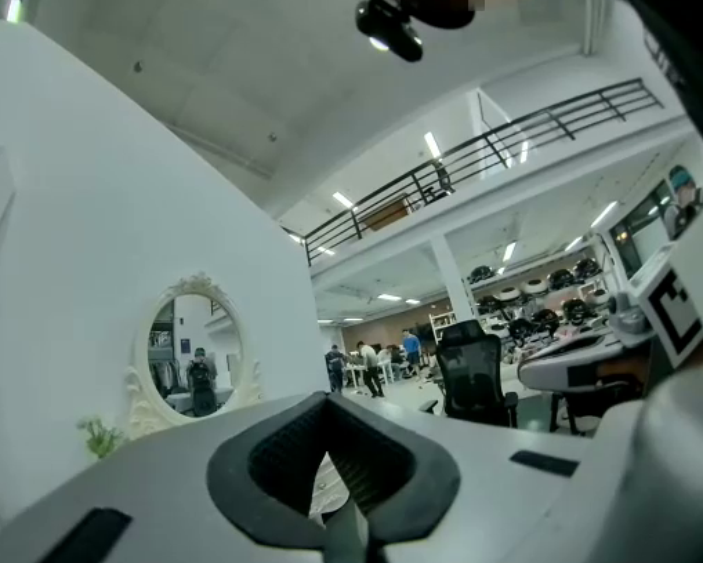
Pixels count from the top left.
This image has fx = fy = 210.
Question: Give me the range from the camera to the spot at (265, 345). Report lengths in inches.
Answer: 41.0 in.

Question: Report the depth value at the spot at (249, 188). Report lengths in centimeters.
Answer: 490.7 cm.

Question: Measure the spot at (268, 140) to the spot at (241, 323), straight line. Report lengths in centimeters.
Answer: 478.7 cm.

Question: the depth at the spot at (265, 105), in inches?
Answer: 130.8 in.

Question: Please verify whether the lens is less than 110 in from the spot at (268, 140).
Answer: No.

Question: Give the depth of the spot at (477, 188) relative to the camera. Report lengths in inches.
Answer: 101.5 in.

